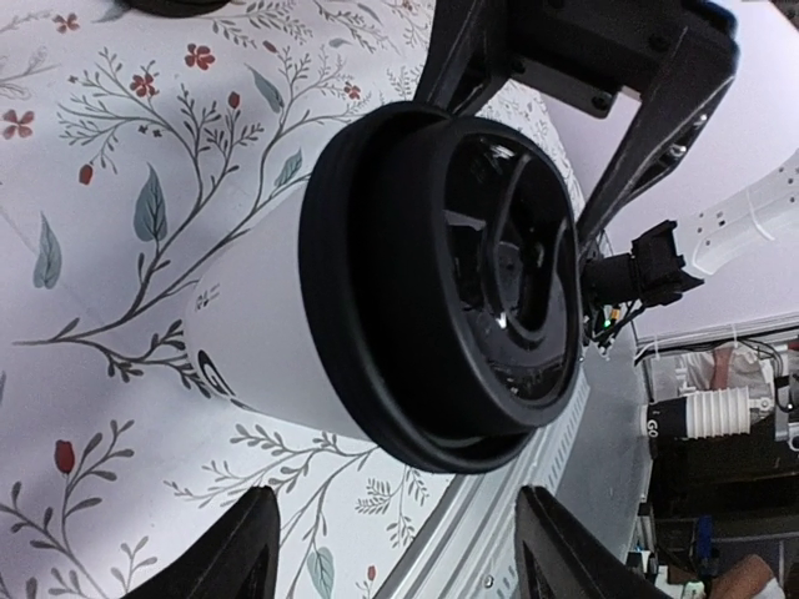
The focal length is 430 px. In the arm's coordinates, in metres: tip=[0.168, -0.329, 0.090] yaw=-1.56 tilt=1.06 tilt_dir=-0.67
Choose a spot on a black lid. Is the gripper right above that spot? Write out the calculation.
Black lid: at (440, 240)
Spot straight below the gripper: (231, 468)
Gap right in the image ~ -0.027 m (measured parallel to the ground, though from here the point appears right of the landing spot)
Gap up in the image ~ 0.049 m
Image right, in the arm's axes = (cos(yaw), sin(yaw)) = (cos(-1.56), sin(-1.56)) = (0.011, -1.000)
Image up, in the arm's axes = (-sin(yaw), cos(yaw)) = (1.000, 0.011)
Move = gap right * image right + gap up * image up = -0.027 * (0.011, -1.000) + 0.049 * (1.000, 0.011) = (0.049, 0.028) m
New position = tip + move = (0.168, -0.329) + (0.049, 0.028) = (0.217, -0.301) m
Distance to move = sqrt(0.049**2 + 0.028**2) = 0.056 m
Lined up (within 0.02 m)? 0.056 >= 0.02, so no
